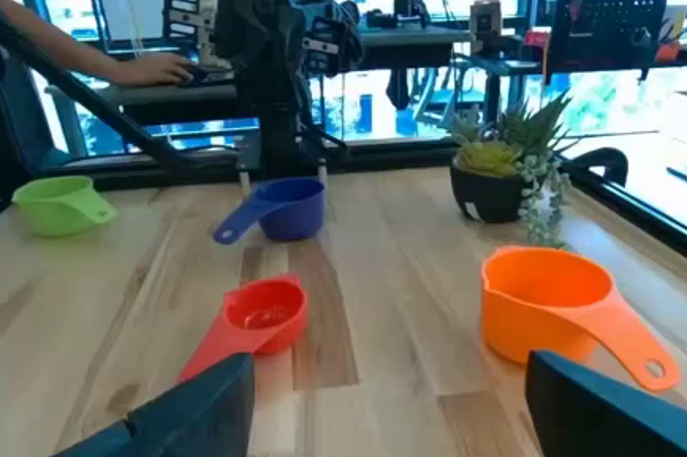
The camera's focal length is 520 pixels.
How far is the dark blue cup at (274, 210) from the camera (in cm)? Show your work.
Physical size ≈ 9.4 cm
Edge pixels: (231, 214), (324, 206)
Size in the image = sqrt((324 - 231)^2 + (214 - 206)^2) = 93 px
Distance = focal length * physical size / size in the image = 520 * 9.4 / 93 = 52.6 cm
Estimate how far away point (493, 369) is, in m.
0.34
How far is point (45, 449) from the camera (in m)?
0.29
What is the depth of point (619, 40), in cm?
227.0
